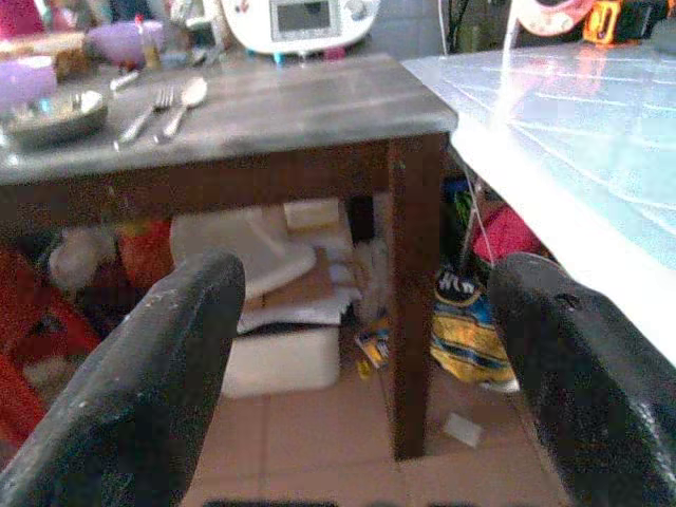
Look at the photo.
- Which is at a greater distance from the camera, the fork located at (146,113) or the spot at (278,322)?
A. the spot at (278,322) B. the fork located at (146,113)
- A
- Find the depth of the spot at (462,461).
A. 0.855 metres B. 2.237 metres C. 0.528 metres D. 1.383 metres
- A
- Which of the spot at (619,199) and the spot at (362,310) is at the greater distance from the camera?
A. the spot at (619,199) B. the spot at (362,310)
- B
